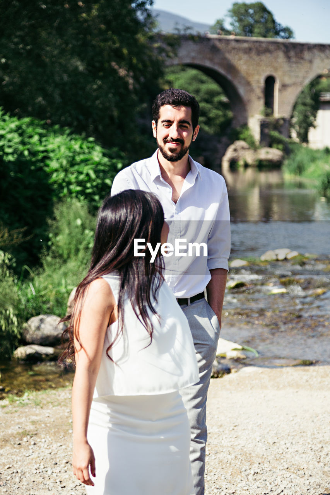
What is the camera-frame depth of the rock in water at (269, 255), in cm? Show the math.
Edge pixels: (260, 258), (276, 256)
Real span across the line of sight ≈ 31.3 cm
Span in the image = √((276 - 260)² + (258 - 256)²) = 16 px
Focal length ≈ 550 px
Distance from the camera = focal length · real span / span in the image = 550 · 31.3 / 16 = 1075.9 cm
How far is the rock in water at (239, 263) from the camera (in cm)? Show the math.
Edge pixels: (229, 264), (248, 262)
Real span across the line of sight ≈ 34.4 cm
Span in the image = √((248 - 229)² + (264 - 262)²) = 19 px
Distance from the camera = focal length · real span / span in the image = 550 · 34.4 / 19 = 995.8 cm
